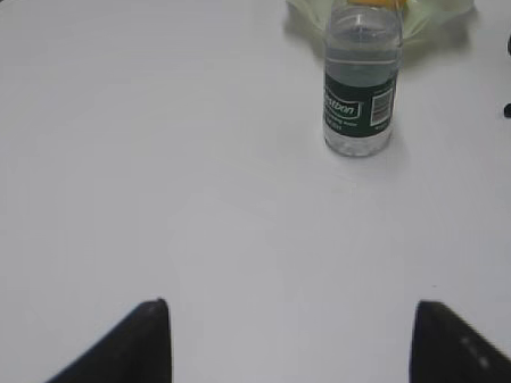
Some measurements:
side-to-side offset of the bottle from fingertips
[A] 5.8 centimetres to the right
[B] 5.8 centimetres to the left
A
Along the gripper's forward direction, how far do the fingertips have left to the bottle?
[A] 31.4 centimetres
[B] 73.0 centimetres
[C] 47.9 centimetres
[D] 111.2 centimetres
A
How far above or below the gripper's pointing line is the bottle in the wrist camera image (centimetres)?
1.7 centimetres up.
